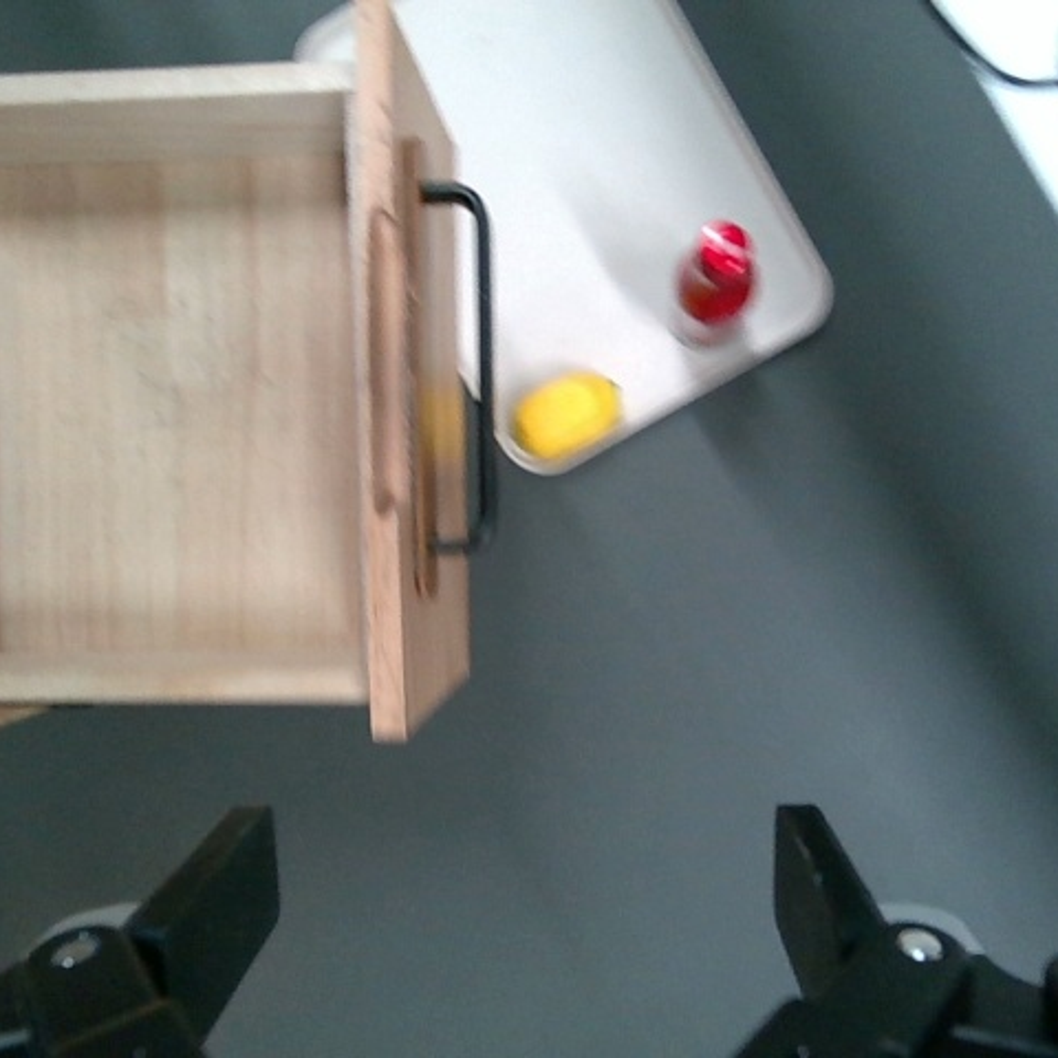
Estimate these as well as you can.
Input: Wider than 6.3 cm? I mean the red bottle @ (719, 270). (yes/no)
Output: no
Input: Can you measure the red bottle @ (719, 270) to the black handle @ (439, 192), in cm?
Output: 21.3
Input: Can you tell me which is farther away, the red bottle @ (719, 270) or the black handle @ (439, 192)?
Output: red bottle
